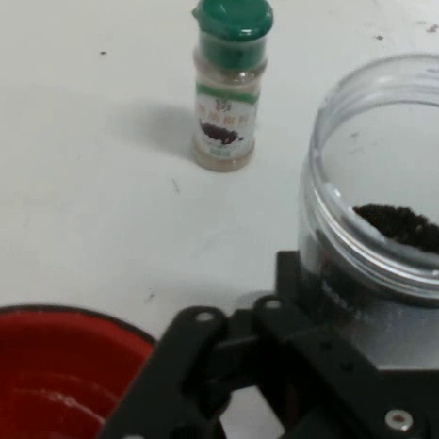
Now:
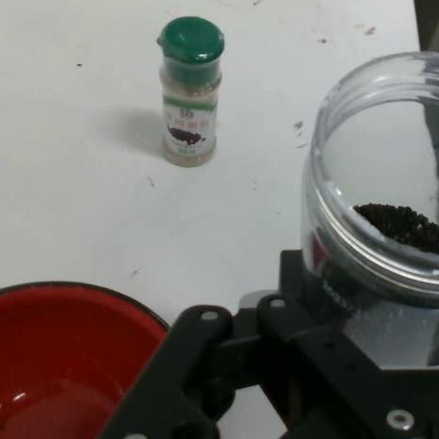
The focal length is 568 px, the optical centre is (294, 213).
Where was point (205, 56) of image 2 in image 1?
[249, 32]
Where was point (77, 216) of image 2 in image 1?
[87, 224]
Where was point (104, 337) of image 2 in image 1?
[105, 379]
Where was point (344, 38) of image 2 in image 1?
[403, 35]
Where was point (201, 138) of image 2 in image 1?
[238, 136]
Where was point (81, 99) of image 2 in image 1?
[102, 91]
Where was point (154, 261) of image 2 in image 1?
[174, 282]
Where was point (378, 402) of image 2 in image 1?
on the gripper
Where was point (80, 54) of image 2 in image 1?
[104, 39]
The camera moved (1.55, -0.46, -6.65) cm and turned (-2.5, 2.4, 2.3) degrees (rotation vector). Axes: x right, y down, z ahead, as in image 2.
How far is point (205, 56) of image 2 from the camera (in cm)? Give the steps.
Match in image 1: (249, 32)
Lens distortion: small
Corrected for the turn = (249, 32) rotated by (2.5, -2.4, -2.3) degrees = (216, 6)
Parallax in y = 6 - 56 = -50 px
Pixels from centre = 6 - 213 = -207 px
Depth = (focal length * move down - pixels from centre * move ahead) / parallax = (568 * (-0.46) - (-207) * (-6.65)) / (-50) = (-261.28 - 1376.55) / (-50) = -1637.83 / (-50) = 32.8 cm
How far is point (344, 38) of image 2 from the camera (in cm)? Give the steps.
Match in image 1: (403, 35)
Lens distortion: small
Corrected for the turn = (403, 35) rotated by (2.5, -2.4, -2.3) degrees = (372, 5)
Parallax in y = 5 - 38 = -33 px
Pixels from centre = 5 - 213 = -208 px
Depth = (focal length * move down - pixels from centre * move ahead) / parallax = (568 * (-0.46) - (-208) * (-6.65)) / (-33) = (-261.28 - 1383.2) / (-33) = -1644.48 / (-33) = 49.8 cm
